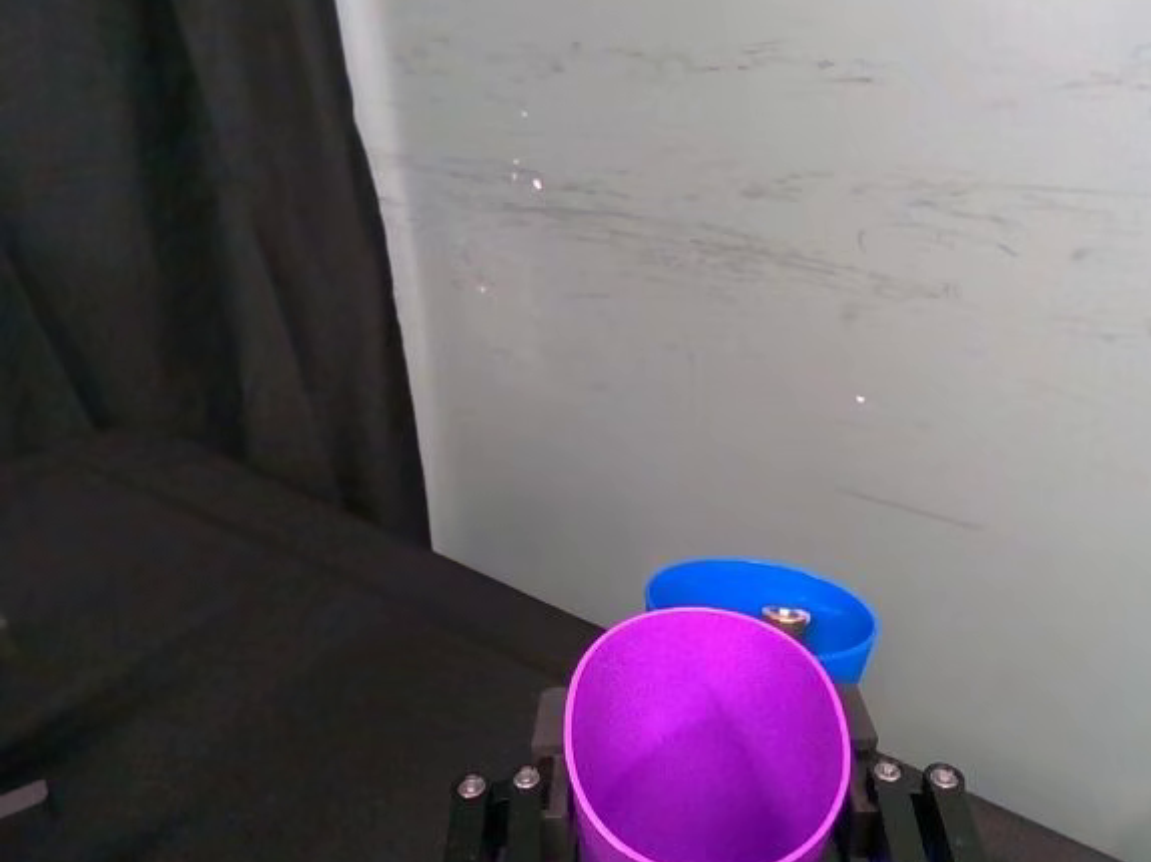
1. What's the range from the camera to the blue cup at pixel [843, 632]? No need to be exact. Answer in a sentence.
Seen from the camera, the blue cup at pixel [843, 632] lies at a depth of 0.25 metres.
